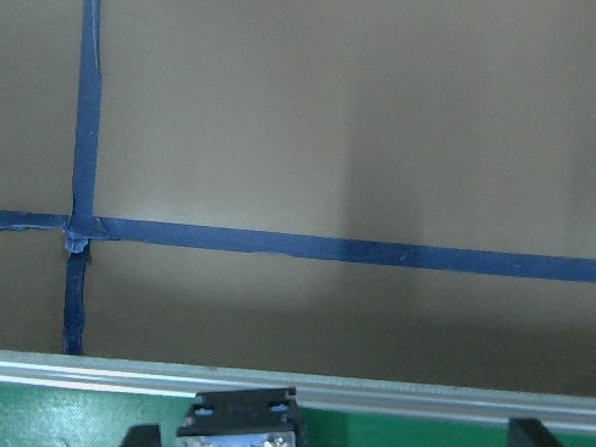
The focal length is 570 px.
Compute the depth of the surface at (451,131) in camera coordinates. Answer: 244 mm
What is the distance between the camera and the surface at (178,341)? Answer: 256 mm
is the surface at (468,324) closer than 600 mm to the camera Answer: Yes
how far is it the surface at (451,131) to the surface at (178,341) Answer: 152 mm
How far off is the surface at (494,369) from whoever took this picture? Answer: 252 mm
